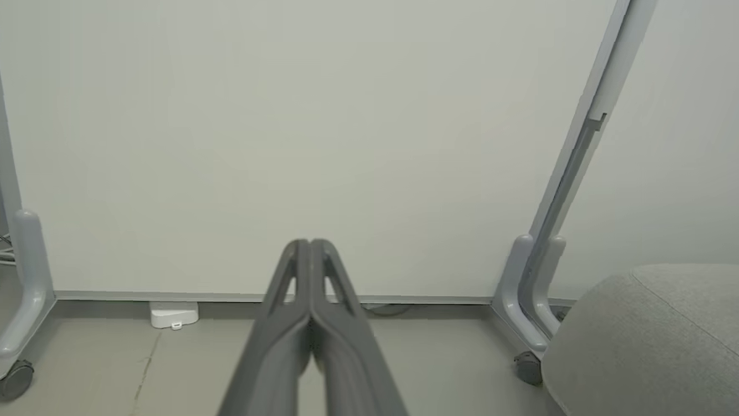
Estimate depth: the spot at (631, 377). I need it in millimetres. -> 533 millimetres
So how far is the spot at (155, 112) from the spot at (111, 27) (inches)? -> 5.2 inches
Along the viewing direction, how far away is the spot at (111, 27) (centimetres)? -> 56.1 centimetres
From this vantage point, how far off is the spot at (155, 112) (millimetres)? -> 623 millimetres
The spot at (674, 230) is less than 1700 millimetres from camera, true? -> Yes
